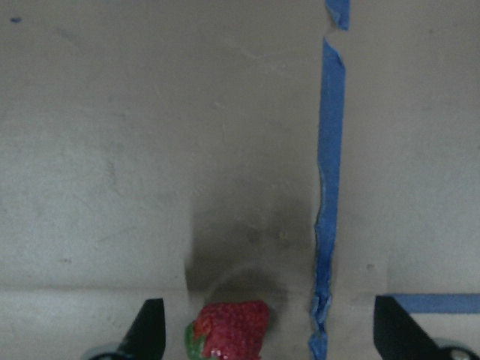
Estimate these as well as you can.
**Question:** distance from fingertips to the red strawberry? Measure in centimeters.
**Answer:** 2.9 cm

